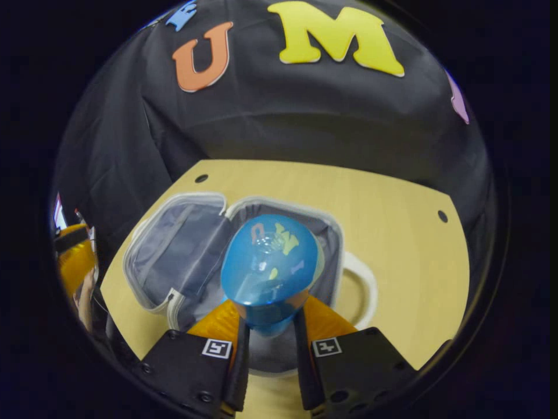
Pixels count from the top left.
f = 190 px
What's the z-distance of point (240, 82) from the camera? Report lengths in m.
0.479 metres.

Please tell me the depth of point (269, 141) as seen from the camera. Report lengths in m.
0.634 metres.

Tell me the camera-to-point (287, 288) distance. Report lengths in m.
0.068 metres.

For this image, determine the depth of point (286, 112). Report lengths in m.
0.539 metres.

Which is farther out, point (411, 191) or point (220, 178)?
Point (220, 178).

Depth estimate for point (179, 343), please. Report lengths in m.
0.058 metres.

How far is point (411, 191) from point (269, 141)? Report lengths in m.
0.490 metres.

